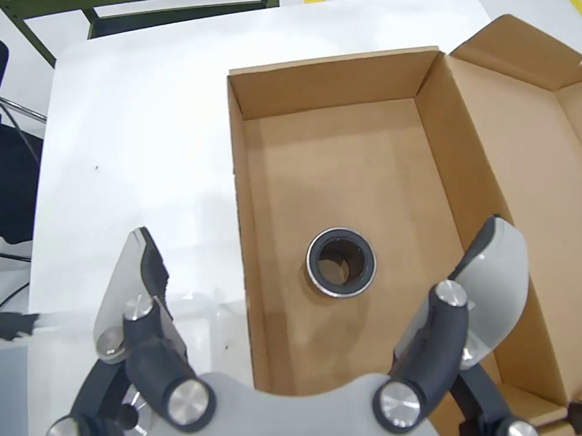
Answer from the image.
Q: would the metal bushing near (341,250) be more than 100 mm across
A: nope
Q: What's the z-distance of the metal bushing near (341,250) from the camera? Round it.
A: Maybe 0.23 m.
